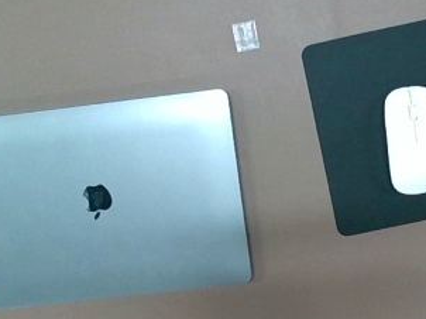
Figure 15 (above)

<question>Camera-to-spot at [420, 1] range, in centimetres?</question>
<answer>about 54.6 cm</answer>
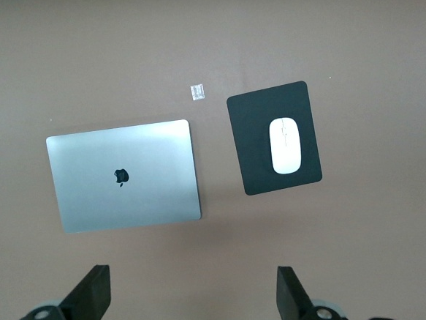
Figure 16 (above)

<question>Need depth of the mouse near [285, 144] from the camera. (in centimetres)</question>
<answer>about 56.7 cm</answer>
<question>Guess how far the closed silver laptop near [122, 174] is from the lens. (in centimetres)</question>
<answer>about 58.8 cm</answer>
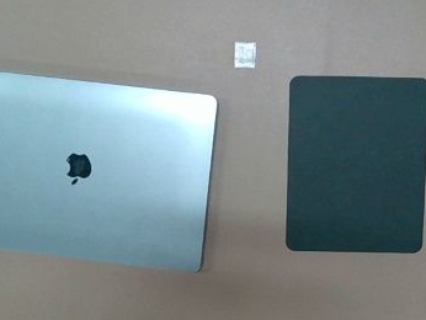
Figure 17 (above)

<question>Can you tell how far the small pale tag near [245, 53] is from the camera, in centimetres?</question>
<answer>about 55.5 cm</answer>
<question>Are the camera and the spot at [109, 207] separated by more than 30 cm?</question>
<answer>yep</answer>
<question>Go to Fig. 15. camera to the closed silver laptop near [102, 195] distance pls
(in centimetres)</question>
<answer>about 60.4 cm</answer>
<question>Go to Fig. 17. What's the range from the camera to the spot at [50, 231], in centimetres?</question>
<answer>about 58.6 cm</answer>
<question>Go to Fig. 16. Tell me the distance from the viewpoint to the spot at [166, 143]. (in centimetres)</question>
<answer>about 57.9 cm</answer>
